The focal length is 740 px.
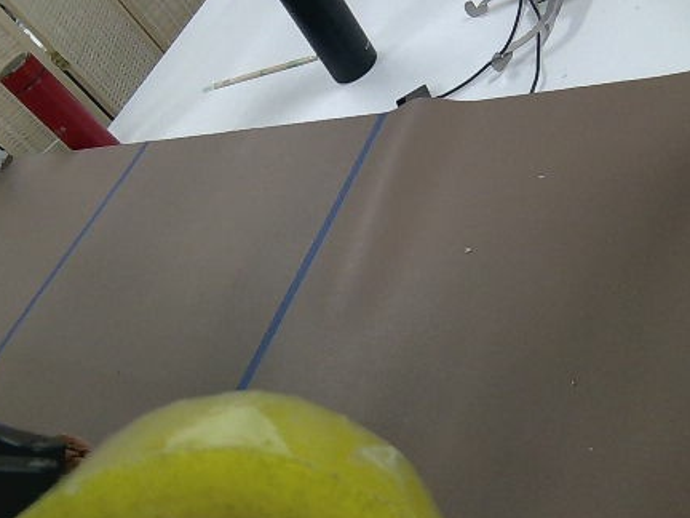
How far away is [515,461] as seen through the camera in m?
0.43

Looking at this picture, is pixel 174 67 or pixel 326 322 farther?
pixel 174 67

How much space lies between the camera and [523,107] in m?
0.62

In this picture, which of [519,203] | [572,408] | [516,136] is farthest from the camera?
[516,136]

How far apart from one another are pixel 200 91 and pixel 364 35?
0.38 metres

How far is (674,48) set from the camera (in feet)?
2.36

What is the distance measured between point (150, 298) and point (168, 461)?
620 millimetres

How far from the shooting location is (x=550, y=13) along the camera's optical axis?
2.828ft

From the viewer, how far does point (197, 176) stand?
2.826 feet

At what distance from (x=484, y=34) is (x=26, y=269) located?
65.4cm

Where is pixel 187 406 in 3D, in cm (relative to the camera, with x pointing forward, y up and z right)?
(17.7, -3.5, -3.7)

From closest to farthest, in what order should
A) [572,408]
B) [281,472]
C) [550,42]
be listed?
[281,472], [572,408], [550,42]

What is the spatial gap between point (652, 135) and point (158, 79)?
1080 mm

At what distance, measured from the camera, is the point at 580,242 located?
19.84 inches

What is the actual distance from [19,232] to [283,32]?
528mm

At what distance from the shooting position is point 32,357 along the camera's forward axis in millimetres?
807

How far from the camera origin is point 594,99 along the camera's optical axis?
58.3 cm

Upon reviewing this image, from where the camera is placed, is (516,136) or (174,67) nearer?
(516,136)

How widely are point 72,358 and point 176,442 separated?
0.65 m

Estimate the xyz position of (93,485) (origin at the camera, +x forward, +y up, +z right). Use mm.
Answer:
(157, -47, -53)

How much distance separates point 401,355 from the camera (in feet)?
1.73

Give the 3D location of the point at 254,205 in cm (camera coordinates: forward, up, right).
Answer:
(75.8, 5.5, -9.2)

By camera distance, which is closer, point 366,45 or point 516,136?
point 516,136
